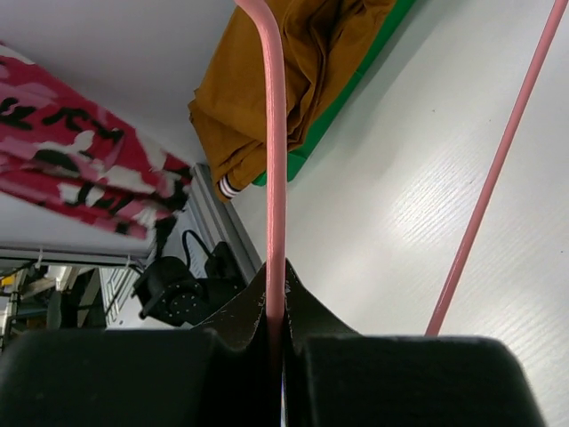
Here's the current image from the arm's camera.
pixel 15,42 depth estimate (meters)	0.464
which farther pixel 204,118 or pixel 63,222	pixel 63,222
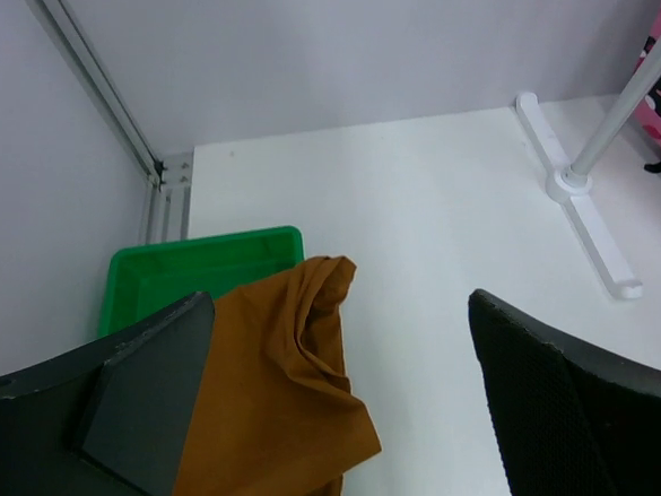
pixel 159,257 depth estimate (meters)	0.576
which farther pixel 310,49 or pixel 316,400	pixel 310,49
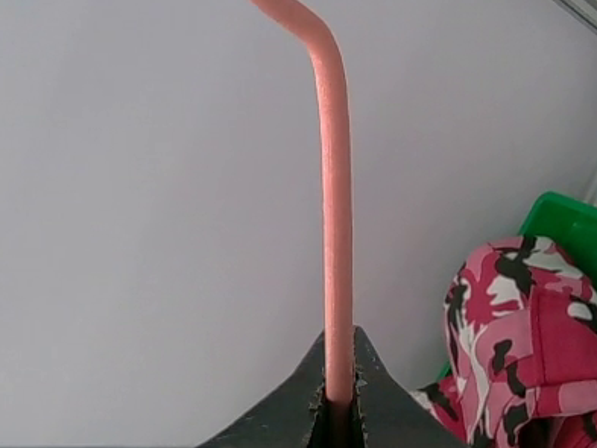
pixel 43,160 depth estimate (meters)	0.589
which farther pixel 502,345 or pixel 255,365	pixel 255,365
